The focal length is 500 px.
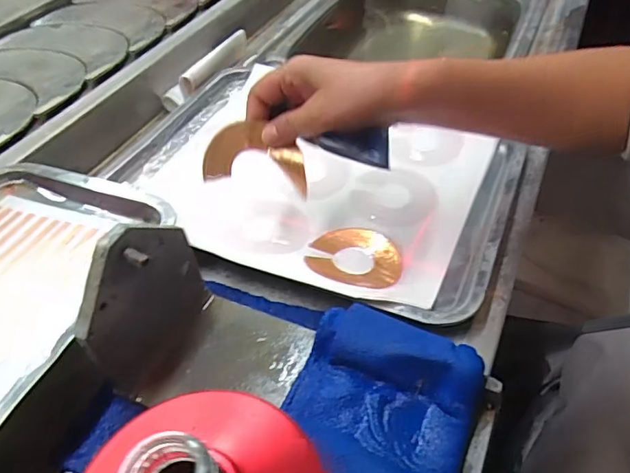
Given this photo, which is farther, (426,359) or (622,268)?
(622,268)

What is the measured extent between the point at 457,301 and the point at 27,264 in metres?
0.34

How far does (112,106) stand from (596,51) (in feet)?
1.70

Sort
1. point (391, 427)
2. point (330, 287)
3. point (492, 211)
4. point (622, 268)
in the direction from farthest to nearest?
1. point (622, 268)
2. point (492, 211)
3. point (330, 287)
4. point (391, 427)

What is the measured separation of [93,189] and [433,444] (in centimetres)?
34.0

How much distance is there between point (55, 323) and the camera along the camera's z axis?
0.37 metres

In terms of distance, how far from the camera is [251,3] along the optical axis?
2.563 ft

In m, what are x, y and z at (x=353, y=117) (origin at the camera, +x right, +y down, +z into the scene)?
(0.029, -0.090, 0.379)

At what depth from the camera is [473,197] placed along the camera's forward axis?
493 millimetres

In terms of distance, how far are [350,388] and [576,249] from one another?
1.14 meters

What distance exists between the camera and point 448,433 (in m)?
0.31

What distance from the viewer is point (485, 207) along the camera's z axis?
18.65 inches

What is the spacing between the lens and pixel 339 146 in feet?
1.25

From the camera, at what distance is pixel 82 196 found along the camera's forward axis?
44.3 cm

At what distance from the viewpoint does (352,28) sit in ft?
3.19

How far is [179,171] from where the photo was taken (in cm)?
52.7

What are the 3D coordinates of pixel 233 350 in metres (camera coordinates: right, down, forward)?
(-0.061, 0.086, 0.380)

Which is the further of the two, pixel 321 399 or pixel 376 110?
pixel 376 110

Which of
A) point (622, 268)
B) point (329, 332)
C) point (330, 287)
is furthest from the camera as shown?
point (622, 268)

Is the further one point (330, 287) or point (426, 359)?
point (330, 287)

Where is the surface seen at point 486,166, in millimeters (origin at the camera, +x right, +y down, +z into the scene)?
(178, -73, 515)

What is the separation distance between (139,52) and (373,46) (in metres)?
0.36
